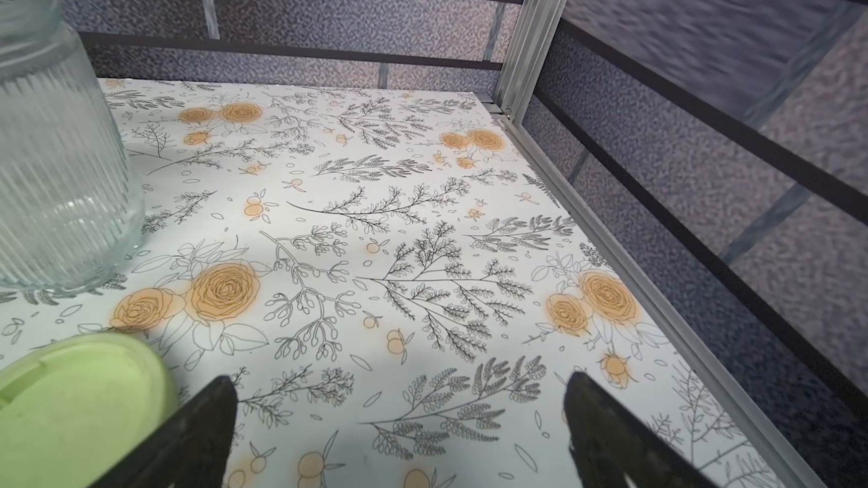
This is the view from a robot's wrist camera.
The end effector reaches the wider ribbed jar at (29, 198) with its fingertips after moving 6.2 inches left, 1.0 inches up and 2.5 inches forward.
